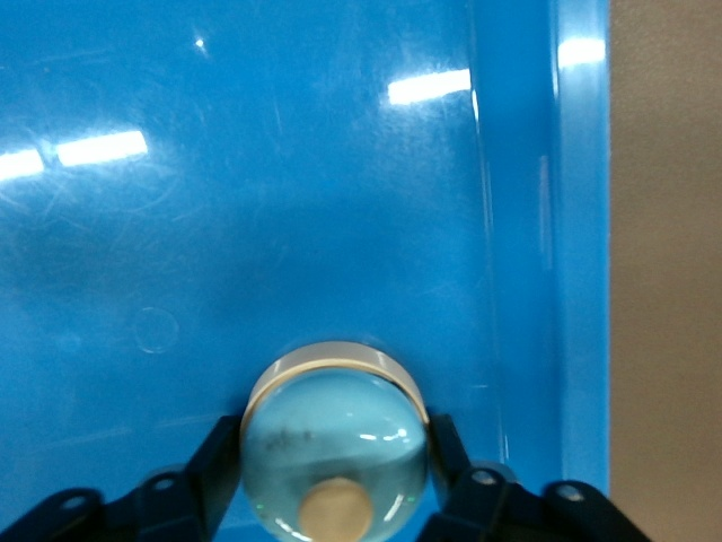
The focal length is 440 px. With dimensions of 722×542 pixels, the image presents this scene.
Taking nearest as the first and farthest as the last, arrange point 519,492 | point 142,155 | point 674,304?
point 519,492 < point 142,155 < point 674,304

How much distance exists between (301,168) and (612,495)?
0.559ft

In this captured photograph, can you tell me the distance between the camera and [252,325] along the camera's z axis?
145 millimetres

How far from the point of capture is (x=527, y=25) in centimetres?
10.7

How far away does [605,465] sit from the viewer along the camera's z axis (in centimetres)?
12.9

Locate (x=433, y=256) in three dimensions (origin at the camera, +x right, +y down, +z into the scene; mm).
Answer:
(23, -5, 141)

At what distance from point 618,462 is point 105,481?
193 millimetres

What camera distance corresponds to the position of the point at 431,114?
13.0cm

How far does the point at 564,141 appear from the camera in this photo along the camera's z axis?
107 mm

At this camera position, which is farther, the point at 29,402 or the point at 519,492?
the point at 29,402

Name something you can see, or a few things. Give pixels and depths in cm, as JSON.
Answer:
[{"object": "light blue bell", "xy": [336, 435], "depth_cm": 12.6}, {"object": "tray wall", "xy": [581, 282], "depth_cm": 11.5}]

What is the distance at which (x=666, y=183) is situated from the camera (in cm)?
14.1

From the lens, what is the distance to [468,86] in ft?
0.42

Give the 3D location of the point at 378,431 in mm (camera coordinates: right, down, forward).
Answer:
(4, 47, 128)

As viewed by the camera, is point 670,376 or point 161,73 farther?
point 670,376

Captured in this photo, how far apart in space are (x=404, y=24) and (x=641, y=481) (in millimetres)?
186

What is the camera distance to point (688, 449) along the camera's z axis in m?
0.17

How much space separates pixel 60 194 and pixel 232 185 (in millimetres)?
53
